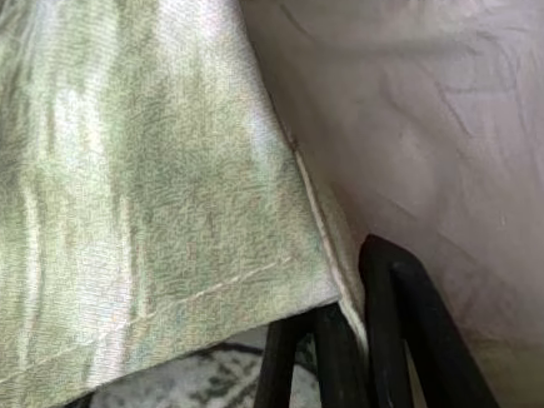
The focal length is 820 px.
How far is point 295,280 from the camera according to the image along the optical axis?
0.12 m

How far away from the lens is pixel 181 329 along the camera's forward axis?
4.74 inches

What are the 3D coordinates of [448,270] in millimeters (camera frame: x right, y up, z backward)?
(37, -14, -169)

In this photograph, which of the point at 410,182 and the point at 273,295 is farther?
the point at 410,182

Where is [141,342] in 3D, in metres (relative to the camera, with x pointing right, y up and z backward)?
(-0.019, -0.021, -0.121)

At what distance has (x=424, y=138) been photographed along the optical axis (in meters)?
0.19

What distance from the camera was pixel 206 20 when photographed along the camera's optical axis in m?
0.13

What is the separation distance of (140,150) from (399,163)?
0.07 metres

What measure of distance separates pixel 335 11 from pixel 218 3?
7.3 cm

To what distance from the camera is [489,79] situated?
200 millimetres

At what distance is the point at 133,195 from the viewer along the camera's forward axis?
0.13 m

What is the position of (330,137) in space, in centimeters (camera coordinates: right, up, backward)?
(1.3, 1.4, -17.8)

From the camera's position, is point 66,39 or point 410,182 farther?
point 410,182

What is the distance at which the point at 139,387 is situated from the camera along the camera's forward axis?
127 millimetres

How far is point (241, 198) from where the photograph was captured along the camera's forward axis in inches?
4.87

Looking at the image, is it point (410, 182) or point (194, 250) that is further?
point (410, 182)

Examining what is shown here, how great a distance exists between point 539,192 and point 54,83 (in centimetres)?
11.2

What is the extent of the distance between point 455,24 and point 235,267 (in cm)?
11.2

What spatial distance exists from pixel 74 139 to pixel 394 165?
0.243 ft

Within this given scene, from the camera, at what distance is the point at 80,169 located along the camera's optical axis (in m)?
0.13
